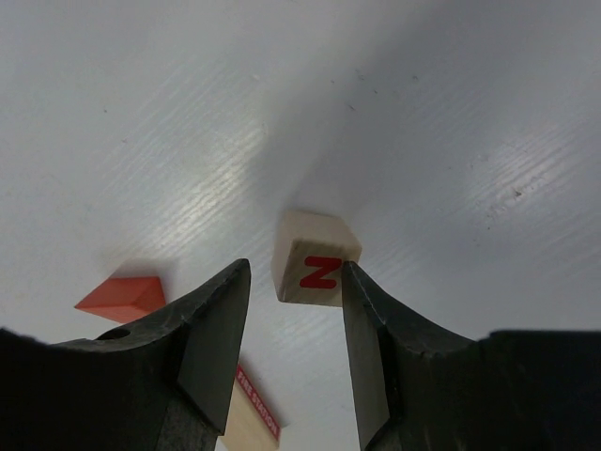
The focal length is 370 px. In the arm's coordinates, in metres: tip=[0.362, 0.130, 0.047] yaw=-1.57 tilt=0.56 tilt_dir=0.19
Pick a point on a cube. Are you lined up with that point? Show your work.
Cube: pixel (314, 243)
Where the gripper would land: (294, 269)
Offset right in the image ≈ 0.007 m
Offset up in the image ≈ 0.011 m
Image right, in the arm's axes = (cos(yaw), sin(yaw)) = (cos(-1.57), sin(-1.57)) = (0.001, -1.000)
Image up, in the arm's axes = (-sin(yaw), cos(yaw)) = (1.000, 0.001)
Move = offset right × image right + offset up × image up = 0.007 × (0.001, -1.000) + 0.011 × (1.000, 0.001) = (0.011, -0.007) m
Target = tip + move = (0.362, 0.130) + (0.011, -0.007) = (0.373, 0.123) m
Length of the move = √(0.011² + (-0.007)²) = 0.013 m
Lined up (within 0.02 m)? 0.013 < 0.02, so yes
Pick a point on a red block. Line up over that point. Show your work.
Red block: pixel (122, 301)
Where the gripper would land: (294, 269)
Offset right in the image ≈ -0.084 m
Offset up in the image ≈ -0.025 m
Image right, in the arm's axes = (cos(yaw), sin(yaw)) = (cos(-1.57), sin(-1.57)) = (0.001, -1.000)
Image up, in the arm's axes = (-sin(yaw), cos(yaw)) = (1.000, 0.001)
Move = offset right × image right + offset up × image up = -0.084 × (0.001, -1.000) + (-0.025) × (1.000, 0.001) = (-0.025, 0.084) m
Target = tip + move = (0.362, 0.130) + (-0.025, 0.084) = (0.337, 0.214) m
Length of the move = √((-0.025)² + 0.084²) = 0.088 m
Already lined up (within 0.02 m)? 0.088 ≥ 0.02, so no
